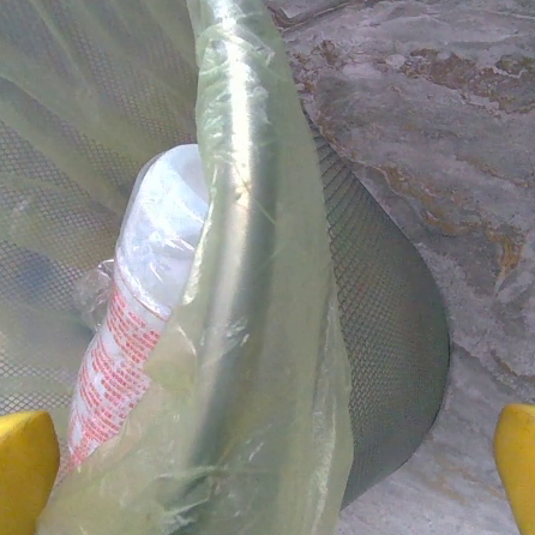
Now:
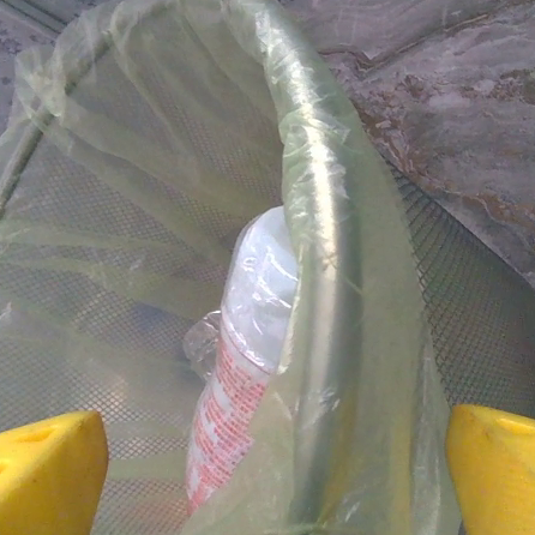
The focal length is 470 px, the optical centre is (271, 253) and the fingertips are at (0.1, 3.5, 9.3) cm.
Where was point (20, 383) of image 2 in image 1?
out of view
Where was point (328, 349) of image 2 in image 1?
[238, 281]
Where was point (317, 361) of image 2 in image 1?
[226, 293]
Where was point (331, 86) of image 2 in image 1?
[257, 5]
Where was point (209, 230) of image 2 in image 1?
[107, 176]
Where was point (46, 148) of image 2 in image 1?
out of view
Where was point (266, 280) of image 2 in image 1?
[168, 218]
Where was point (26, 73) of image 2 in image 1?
out of view
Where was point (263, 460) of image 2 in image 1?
[159, 405]
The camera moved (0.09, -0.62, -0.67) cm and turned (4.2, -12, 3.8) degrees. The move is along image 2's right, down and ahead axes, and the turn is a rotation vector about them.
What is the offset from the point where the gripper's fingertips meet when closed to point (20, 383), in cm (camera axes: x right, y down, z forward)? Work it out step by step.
In image 1: out of view, so can't triangulate
Depth: about 26.2 cm
Right of the camera = (x - centre x) * depth / focal length = (20 - 271) * 26.2 / 470 = -14.0 cm
Down from the camera = (y - centre y) * depth / focal length = (383 - 253) * 26.2 / 470 = 7.2 cm
From the fingertips = (right, down, depth) - fingertips = (-14.0, 7.2, 26.2) - (0.1, 3.5, 9.3) = (-14.1, 3.7, 16.9) cm
Is that point where the fingertips would close? no
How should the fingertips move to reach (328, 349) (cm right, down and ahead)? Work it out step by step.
In image 1: (238, 281)
Lens distortion: small
Corrected for the turn = (238, 281) rotated by (-4.2, 12, -3.8) degrees = (340, 315)
Shift in y = 315 - 349 = -34 px
Pixels from centre = 315 - 253 = 62 px
Depth = (focal length * move down - pixels from centre * move ahead) / shift = (470 * (-0.62) - 62 * (-0.67)) / (-34) = (-291.4 - (-41.54)) / (-34) = -249.86 / (-34) = 7.3 cm
Right of the camera = (x - centre x) * depth / focal length = (328 - 271) * 7.3 / 470 = 0.9 cm
Down from the camera = (y - centre y) * depth / focal length = (349 - 253) * 7.3 / 470 = 1.5 cm
From the fingertips = (right, down, depth) - fingertips = (0.9, 1.5, 7.3) - (0.1, 3.5, 9.3) = (0.8, -2.0, -2.0) cm
Is that point where the fingertips would close? no
